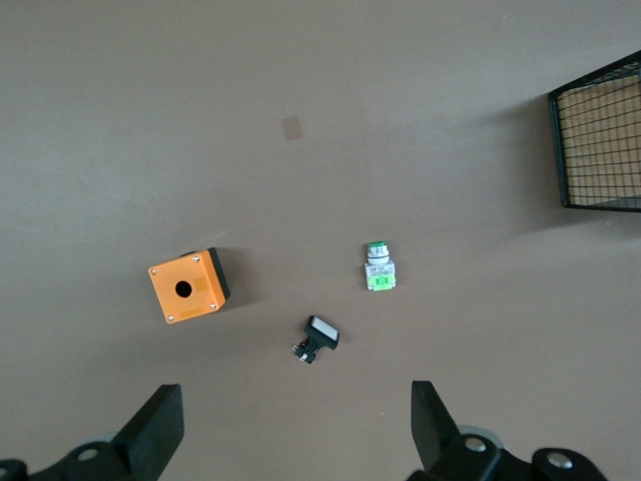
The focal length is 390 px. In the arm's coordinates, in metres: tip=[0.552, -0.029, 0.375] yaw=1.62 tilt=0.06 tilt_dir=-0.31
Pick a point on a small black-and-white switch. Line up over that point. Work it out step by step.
Small black-and-white switch: pixel (317, 338)
Spot straight below the gripper: (322, 248)
Gap right in the picture: about -0.008 m
Gap up in the picture: about -0.117 m
Picture right, in the arm's axes = (cos(yaw), sin(yaw)) = (cos(1.62), sin(1.62)) = (-0.049, 0.999)
Picture up, in the arm's axes = (-sin(yaw), cos(yaw)) = (-0.999, -0.049)
Move = gap right * picture right + gap up * picture up = -0.008 * (-0.049, 0.999) + (-0.117) * (-0.999, -0.049) = (0.117, -0.002) m
Goal = tip + move = (0.552, -0.029) + (0.117, -0.002) = (0.669, -0.031) m
Length of the move = sqrt(0.117^2 + (-0.002)^2) = 0.117 m
Already lined up (within 0.02 m)? 0.117 >= 0.02, so no
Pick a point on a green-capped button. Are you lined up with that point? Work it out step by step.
Green-capped button: pixel (378, 269)
Spot straight below the gripper: (322, 248)
Gap right in the picture: about 0.075 m
Gap up in the picture: about -0.025 m
Picture right, in the arm's axes = (cos(yaw), sin(yaw)) = (cos(1.62), sin(1.62)) = (-0.049, 0.999)
Picture up, in the arm's axes = (-sin(yaw), cos(yaw)) = (-0.999, -0.049)
Move = gap right * picture right + gap up * picture up = 0.075 * (-0.049, 0.999) + (-0.025) * (-0.999, -0.049) = (0.021, 0.076) m
Goal = tip + move = (0.552, -0.029) + (0.021, 0.076) = (0.573, 0.047) m
Length of the move = sqrt(0.021^2 + 0.076^2) = 0.079 m
Lined up (within 0.02 m)? 0.079 >= 0.02, so no
